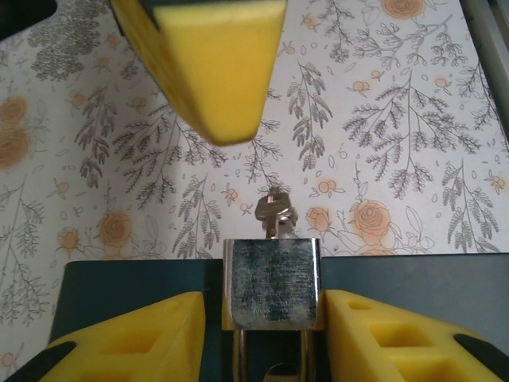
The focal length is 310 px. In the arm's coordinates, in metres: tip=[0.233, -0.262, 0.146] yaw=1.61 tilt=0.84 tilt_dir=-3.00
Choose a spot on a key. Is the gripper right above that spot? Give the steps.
Key: at (274, 213)
Spot straight below the gripper: (263, 304)
Error right in the image ≈ 0.004 m
Error up in the image ≈ 0.030 m
Image right, in the arm's axes = (cos(yaw), sin(yaw)) = (cos(1.61), sin(1.61)) = (-0.039, 0.999)
Image up, in the arm's axes = (-sin(yaw), cos(yaw)) = (-0.999, -0.039)
Move = error right × image right + error up × image up = 0.004 × (-0.039, 0.999) + 0.030 × (-0.999, -0.039) = (-0.030, 0.003) m
Target = tip + move = (0.233, -0.262) + (-0.030, 0.003) = (0.203, -0.259) m
Distance to move = √((-0.030)² + 0.003²) = 0.030 m
Lined up (within 0.02 m)? 0.030 ≥ 0.02, so no
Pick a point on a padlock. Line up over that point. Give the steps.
Padlock: at (272, 282)
Spot straight below the gripper: (263, 304)
Error right in the image ≈ 0.003 m
Error up in the image ≈ 0.005 m
Image right, in the arm's axes = (cos(yaw), sin(yaw)) = (cos(1.61), sin(1.61)) = (-0.039, 0.999)
Image up, in the arm's axes = (-sin(yaw), cos(yaw)) = (-0.999, -0.039)
Move = error right × image right + error up × image up = 0.003 × (-0.039, 0.999) + 0.005 × (-0.999, -0.039) = (-0.005, 0.003) m
Target = tip + move = (0.233, -0.262) + (-0.005, 0.003) = (0.228, -0.259) m
Distance to move = √((-0.005)² + 0.003²) = 0.006 m
Lined up to begin with (within 0.02 m)? 0.006 < 0.02, so yes
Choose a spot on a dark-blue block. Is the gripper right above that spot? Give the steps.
Dark-blue block: at (119, 286)
Spot straight below the gripper: (263, 304)
Error right in the image ≈ -0.051 m
Error up in the image ≈ 0.006 m
Image right, in the arm's axes = (cos(yaw), sin(yaw)) = (cos(1.61), sin(1.61)) = (-0.039, 0.999)
Image up, in the arm's axes = (-sin(yaw), cos(yaw)) = (-0.999, -0.039)
Move = error right × image right + error up × image up = -0.051 × (-0.039, 0.999) + 0.006 × (-0.999, -0.039) = (-0.004, -0.051) m
Target = tip + move = (0.233, -0.262) + (-0.004, -0.051) = (0.229, -0.313) m
Distance to move = √((-0.004)² + (-0.051)²) = 0.051 m
Lined up (within 0.02 m)? 0.051 ≥ 0.02, so no
